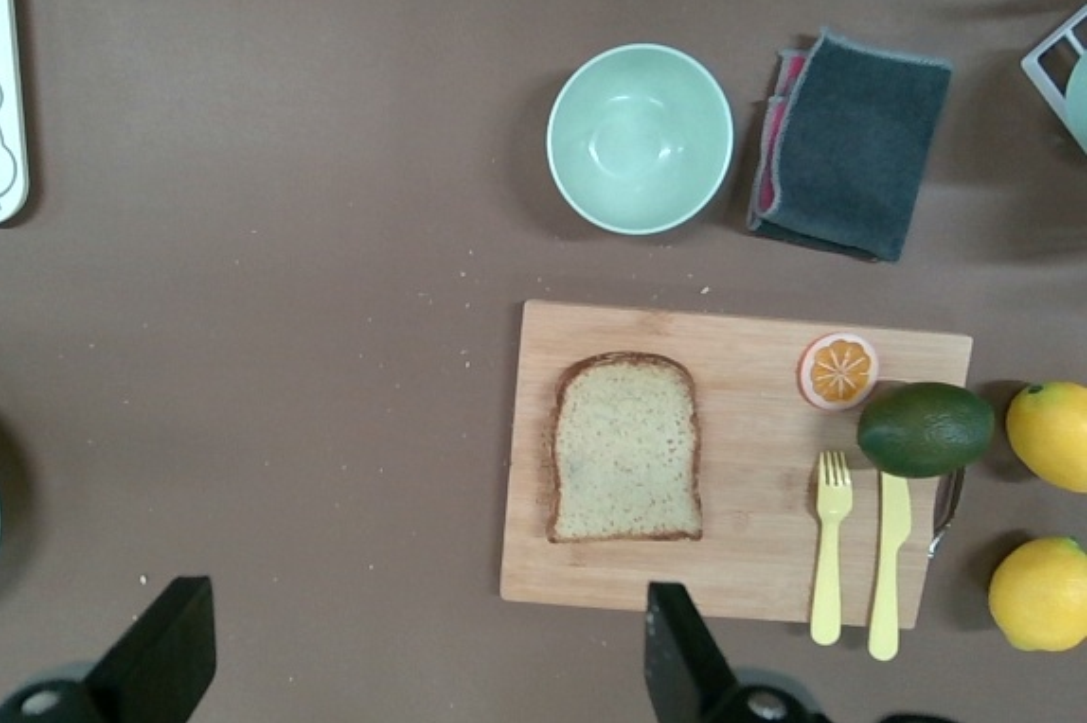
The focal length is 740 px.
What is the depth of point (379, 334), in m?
0.553
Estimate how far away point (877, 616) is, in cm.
56.3
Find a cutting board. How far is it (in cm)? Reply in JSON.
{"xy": [766, 434], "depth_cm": 54.4}
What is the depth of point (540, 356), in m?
0.542
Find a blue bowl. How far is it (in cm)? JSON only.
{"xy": [639, 122], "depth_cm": 50.6}
